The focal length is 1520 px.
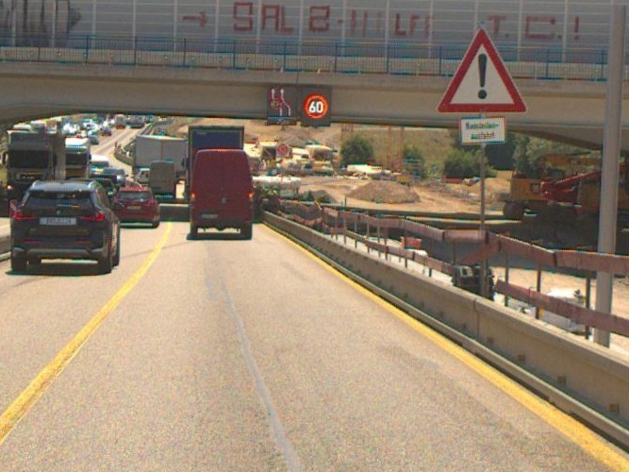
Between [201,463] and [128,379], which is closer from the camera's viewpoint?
[201,463]

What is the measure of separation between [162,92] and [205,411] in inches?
2393

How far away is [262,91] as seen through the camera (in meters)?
69.9

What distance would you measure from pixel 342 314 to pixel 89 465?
35.7 ft

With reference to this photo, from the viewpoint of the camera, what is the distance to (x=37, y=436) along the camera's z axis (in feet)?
30.7

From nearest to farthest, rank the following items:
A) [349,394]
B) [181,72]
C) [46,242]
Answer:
[349,394] < [46,242] < [181,72]

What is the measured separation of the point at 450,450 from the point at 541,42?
236ft

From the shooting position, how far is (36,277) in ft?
85.4

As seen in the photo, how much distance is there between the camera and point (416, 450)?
9215 mm

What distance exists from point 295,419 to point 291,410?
0.40 meters

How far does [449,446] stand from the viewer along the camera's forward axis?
9.41m

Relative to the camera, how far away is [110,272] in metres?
27.5

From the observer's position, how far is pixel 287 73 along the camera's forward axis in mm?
68198

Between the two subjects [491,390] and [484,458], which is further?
[491,390]

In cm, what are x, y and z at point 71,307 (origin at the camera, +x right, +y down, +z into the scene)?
(-317, 88, 1975)

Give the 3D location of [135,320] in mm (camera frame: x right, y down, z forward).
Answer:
(-2095, 946, 17786)

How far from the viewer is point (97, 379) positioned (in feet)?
40.9

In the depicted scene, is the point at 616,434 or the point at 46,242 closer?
the point at 616,434

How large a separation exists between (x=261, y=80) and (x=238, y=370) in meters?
55.6

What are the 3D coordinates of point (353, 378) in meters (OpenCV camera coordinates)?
(0.32, 1.13, 12.73)

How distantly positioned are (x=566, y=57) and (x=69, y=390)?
2752 inches

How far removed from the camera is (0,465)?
331 inches

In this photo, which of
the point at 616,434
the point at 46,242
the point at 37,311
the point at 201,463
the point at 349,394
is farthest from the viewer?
the point at 46,242
